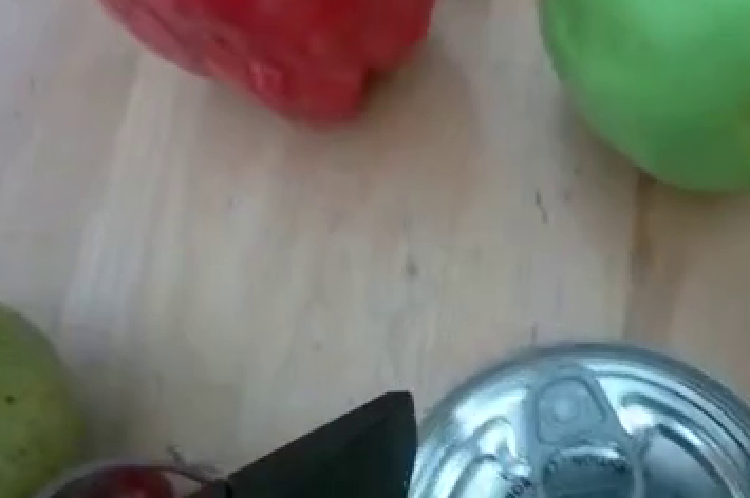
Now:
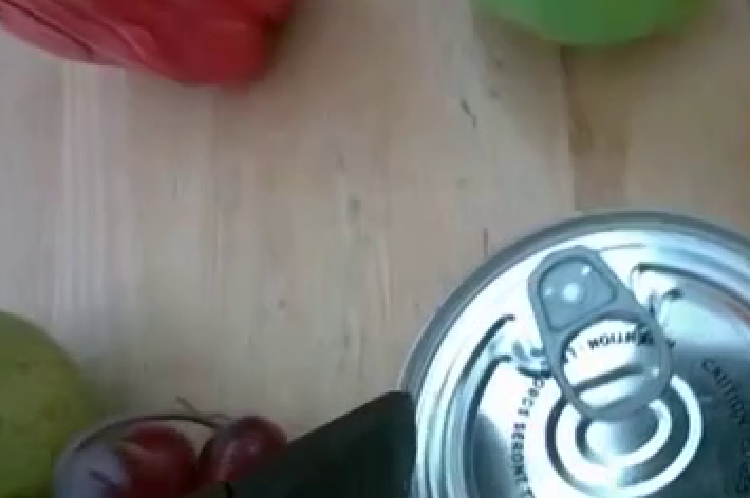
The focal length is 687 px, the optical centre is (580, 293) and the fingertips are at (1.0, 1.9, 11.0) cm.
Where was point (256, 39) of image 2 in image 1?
[358, 91]
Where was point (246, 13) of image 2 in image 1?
[360, 71]
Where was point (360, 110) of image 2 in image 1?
[435, 178]
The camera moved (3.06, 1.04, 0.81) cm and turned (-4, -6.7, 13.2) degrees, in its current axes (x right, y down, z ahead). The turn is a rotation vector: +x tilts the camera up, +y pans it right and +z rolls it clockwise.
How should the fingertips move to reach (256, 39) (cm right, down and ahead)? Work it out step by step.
Match in image 1: (358, 91)
Lens distortion: small
Corrected for the turn = (358, 91) rotated by (4, 6.7, -13.2) degrees = (395, 93)
Disparity in x = 395 - 256 = 139 px
Pixels from centre = 395 - 580 = -185 px
Depth = (focal length * move right - pixels from centre * move ahead) / disparity = (687 * 3.06 - (-185) * 0.81) / 139 = (2102.22 - (-149.85)) / 139 = 2252.07 / 139 = 16.2 cm
Right of the camera = (x - centre x) * depth / focal length = (256 - 580) * 16.2 / 687 = -7.6 cm
Down from the camera = (y - centre y) * depth / focal length = (39 - 293) * 16.2 / 687 = -6.0 cm
From the fingertips = (right, down, depth) - fingertips = (-7.6, -6.0, 16.2) - (1.0, 1.9, 11.0) = (-8.6, -7.9, 5.2) cm
Between the fingers? no
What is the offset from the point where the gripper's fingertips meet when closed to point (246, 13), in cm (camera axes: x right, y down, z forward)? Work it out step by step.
Match in image 1: (360, 71)
Lens distortion: small
Corrected for the turn = (360, 71) rotated by (4, 6.7, -13.2) degrees = (392, 73)
Disparity in x = 392 - 246 = 146 px
Pixels from centre = 392 - 580 = -188 px
Depth = (focal length * move right - pixels from centre * move ahead) / disparity = (687 * 3.06 - (-188) * 0.81) / 146 = (2102.22 - (-152.28)) / 146 = 2254.5 / 146 = 15.4 cm
Right of the camera ~ -7.6 cm
Down from the camera ~ -6.4 cm
From the fingertips = (right, down, depth) - fingertips = (-7.6, -6.4, 15.4) - (1.0, 1.9, 11.0) = (-8.6, -8.3, 4.4) cm
Between the fingers? no
